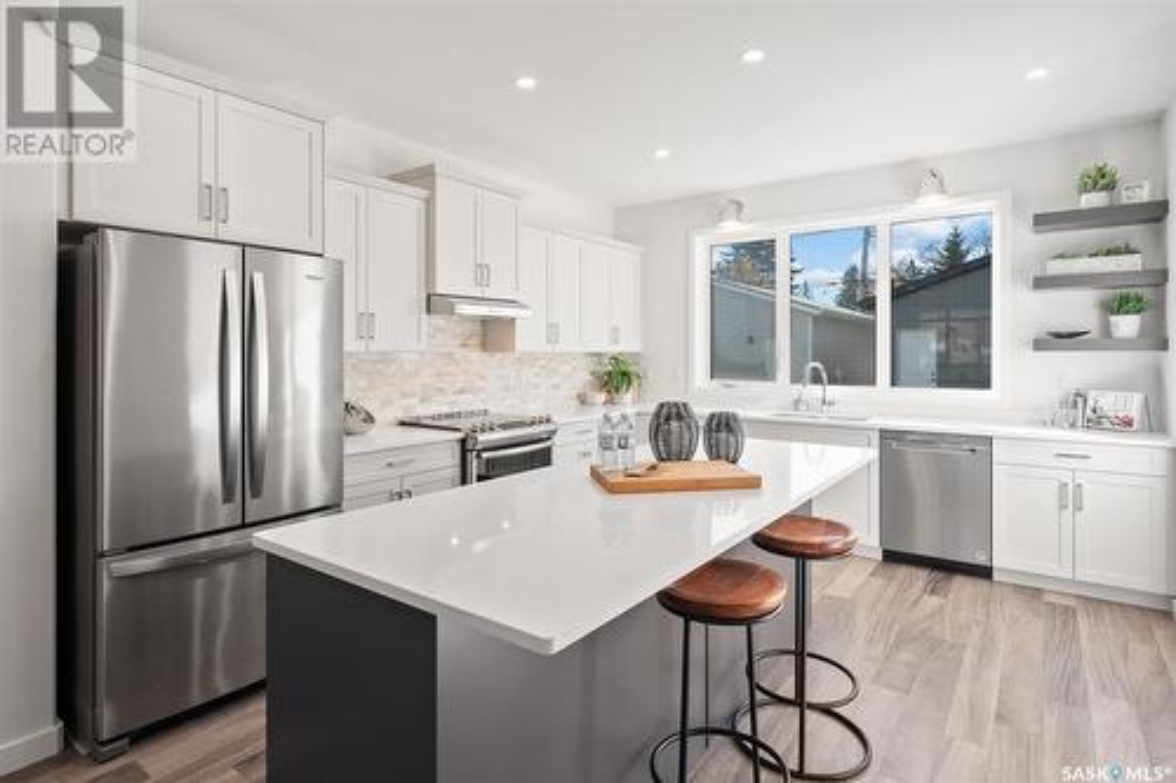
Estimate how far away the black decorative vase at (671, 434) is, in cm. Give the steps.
Opposite edges: (674, 400), (674, 461)
Physical span ~ 22.6 cm
Span in the image = 461 - 400 = 61 px
Focal length ~ 660 px
Distance = focal length * physical span / span in the image = 660 * 22.6 / 61 = 244.5 cm
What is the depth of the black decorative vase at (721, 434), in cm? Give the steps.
Opposite edges: (727, 410), (727, 463)
Physical span ~ 19.9 cm
Span in the image = 463 - 410 = 53 px
Distance = focal length * physical span / span in the image = 660 * 19.9 / 53 = 247.8 cm
